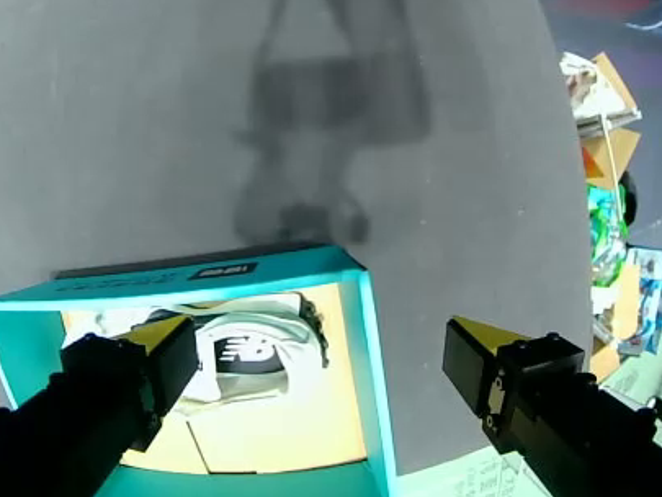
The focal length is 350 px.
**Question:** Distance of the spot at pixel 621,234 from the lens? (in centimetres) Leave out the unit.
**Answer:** 83.7

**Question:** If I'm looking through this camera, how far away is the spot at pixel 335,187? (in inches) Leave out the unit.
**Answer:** 14.2

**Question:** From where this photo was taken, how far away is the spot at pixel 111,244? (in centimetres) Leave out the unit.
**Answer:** 34.2

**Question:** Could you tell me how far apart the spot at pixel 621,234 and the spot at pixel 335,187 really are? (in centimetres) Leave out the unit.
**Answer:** 105.8

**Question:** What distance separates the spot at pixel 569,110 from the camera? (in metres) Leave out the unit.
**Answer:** 0.381

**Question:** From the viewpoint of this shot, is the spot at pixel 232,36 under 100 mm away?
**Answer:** Nope

